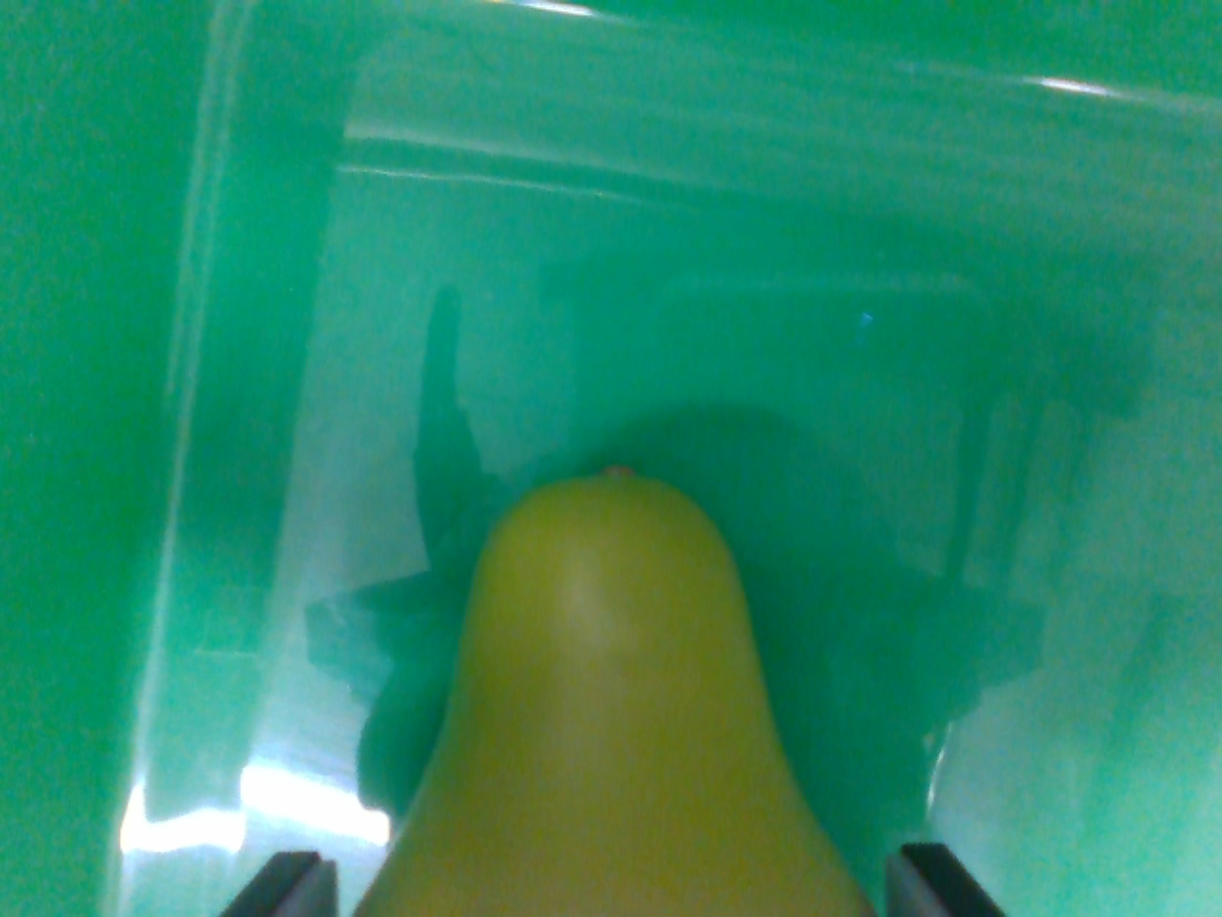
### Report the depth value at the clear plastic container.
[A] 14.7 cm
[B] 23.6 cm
A

